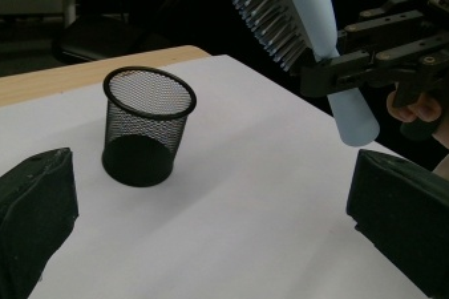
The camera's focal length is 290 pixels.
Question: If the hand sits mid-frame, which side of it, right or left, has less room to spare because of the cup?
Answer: left

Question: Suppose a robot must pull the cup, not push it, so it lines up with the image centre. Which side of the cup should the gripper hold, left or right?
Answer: right

